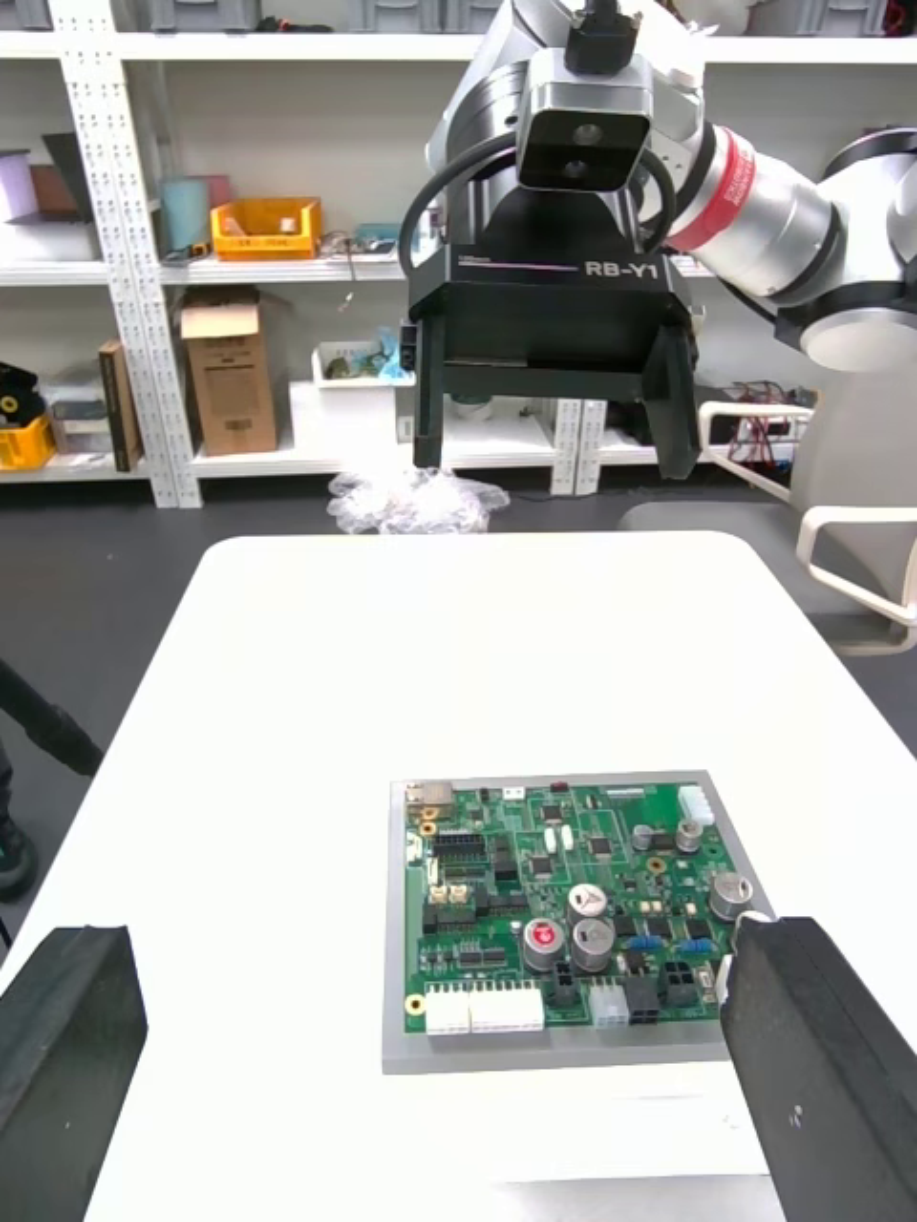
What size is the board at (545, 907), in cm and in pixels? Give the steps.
Actual span ≈ 15.5 cm
Opposite edges: (405, 907), (709, 907)
Apparent span = 709 − 405 = 304 px
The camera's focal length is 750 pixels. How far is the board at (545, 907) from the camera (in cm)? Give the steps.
Distance = focal length × actual span / apparent span = 750 × 15.5 / 304 = 38.2 cm
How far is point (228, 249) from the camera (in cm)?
229.7
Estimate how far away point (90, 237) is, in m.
2.287
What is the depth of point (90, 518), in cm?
261.0
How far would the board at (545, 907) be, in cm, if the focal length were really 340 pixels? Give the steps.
Distance = focal length × actual span / apparent span = 340 × 15.5 / 304 = 17.3 cm
